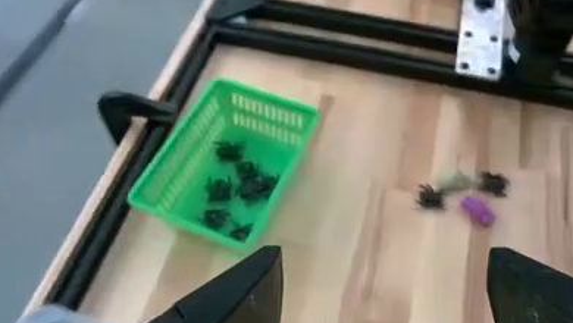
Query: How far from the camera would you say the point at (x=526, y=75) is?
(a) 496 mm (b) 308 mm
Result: a
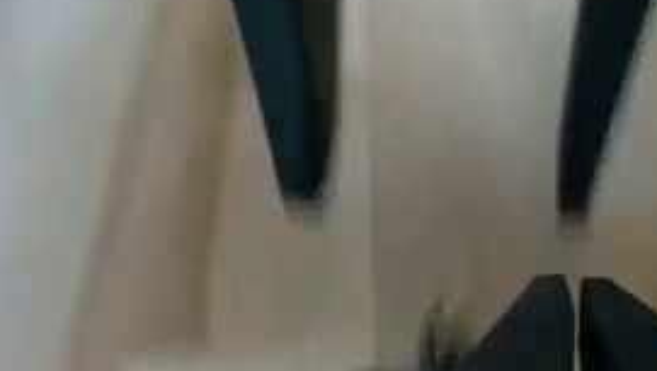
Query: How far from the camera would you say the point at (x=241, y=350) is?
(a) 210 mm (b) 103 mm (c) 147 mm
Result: c
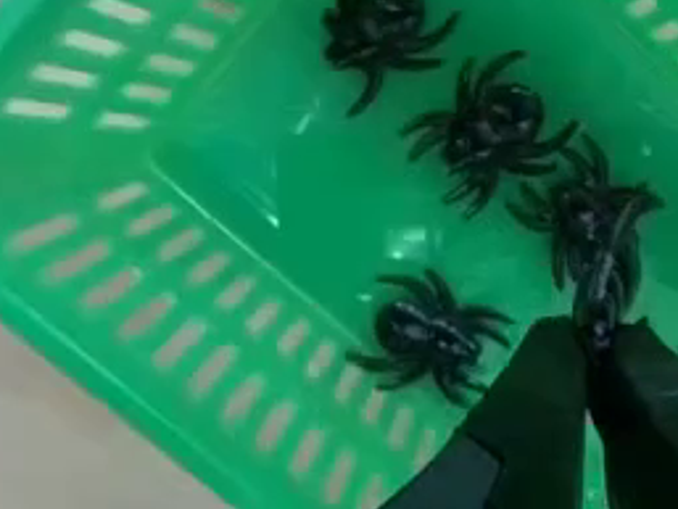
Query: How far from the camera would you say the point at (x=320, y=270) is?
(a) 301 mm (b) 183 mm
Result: b
